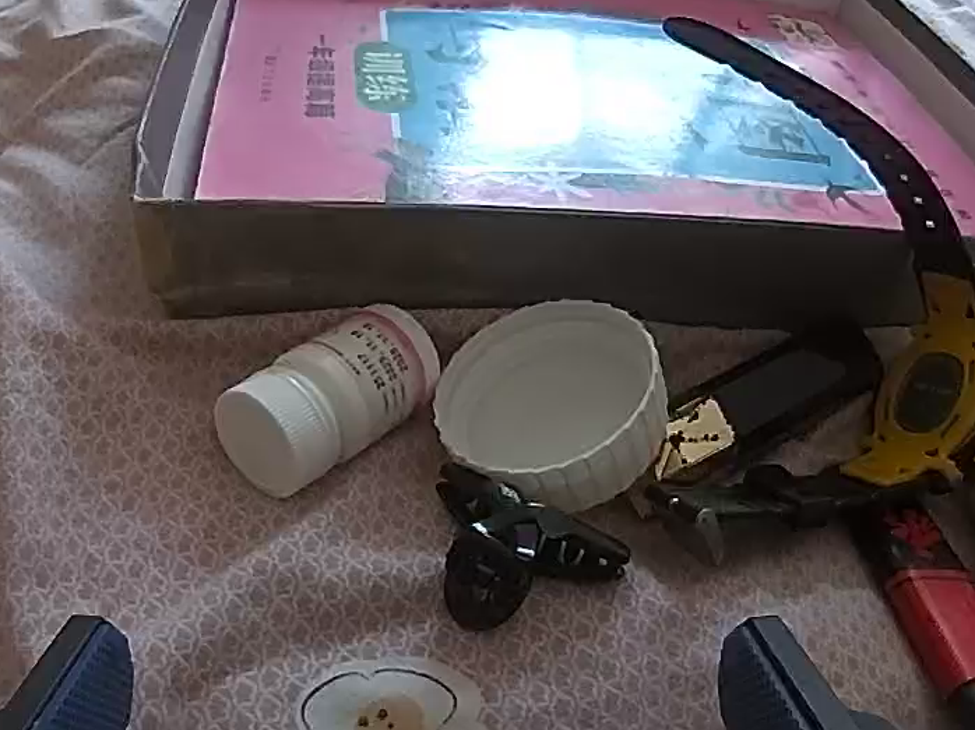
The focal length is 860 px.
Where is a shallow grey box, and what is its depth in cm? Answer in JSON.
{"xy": [616, 277], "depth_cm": 20.4}
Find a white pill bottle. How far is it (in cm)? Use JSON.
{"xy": [323, 402], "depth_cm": 17.4}
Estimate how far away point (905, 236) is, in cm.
19.7
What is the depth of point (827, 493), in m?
0.18
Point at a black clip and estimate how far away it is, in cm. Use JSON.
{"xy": [511, 542], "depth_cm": 16.1}
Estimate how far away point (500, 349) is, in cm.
19.8
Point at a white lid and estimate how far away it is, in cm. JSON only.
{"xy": [553, 402], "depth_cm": 18.1}
